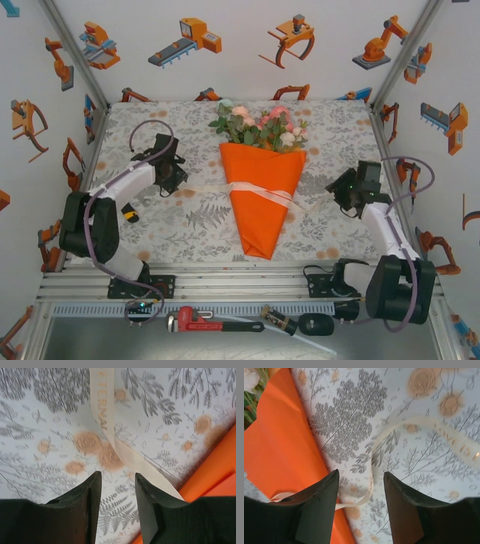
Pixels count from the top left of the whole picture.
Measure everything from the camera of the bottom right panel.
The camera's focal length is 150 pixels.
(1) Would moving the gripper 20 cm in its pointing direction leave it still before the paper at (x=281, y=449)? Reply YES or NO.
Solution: NO
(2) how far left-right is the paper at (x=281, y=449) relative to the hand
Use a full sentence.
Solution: The TCP must translate sideways to align with the paper at (x=281, y=449), by 14.1 cm to the left.
